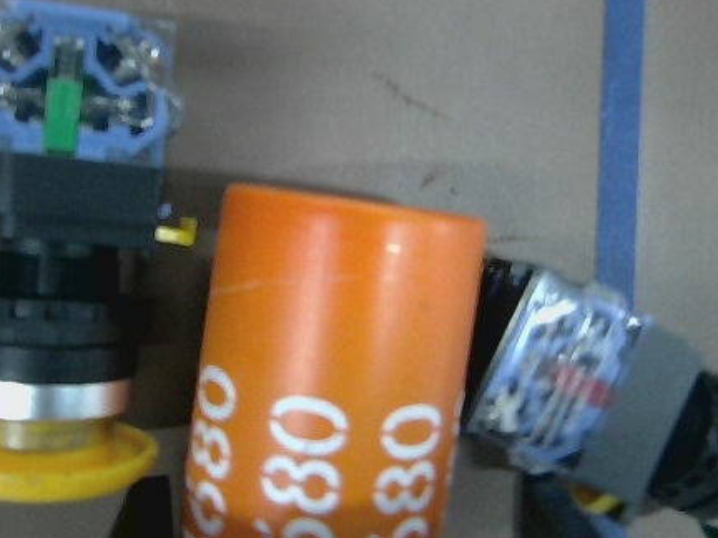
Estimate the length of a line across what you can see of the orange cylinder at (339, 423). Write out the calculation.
True span ≈ 4.1 cm
Edges: (195, 403), (454, 440)
Apparent span = √((454 − 195)² + (440 − 403)²) = 262 px
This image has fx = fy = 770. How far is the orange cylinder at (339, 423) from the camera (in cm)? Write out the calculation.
Depth = focal length × true span ÷ apparent span = 770 × 4.1 ÷ 262 = 12.0 cm
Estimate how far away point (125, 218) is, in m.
0.127
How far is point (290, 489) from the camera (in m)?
0.112
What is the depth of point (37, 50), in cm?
12.7
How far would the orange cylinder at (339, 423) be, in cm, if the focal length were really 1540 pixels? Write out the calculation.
Depth = focal length × true span ÷ apparent span = 1540 × 4.1 ÷ 262 = 24.1 cm
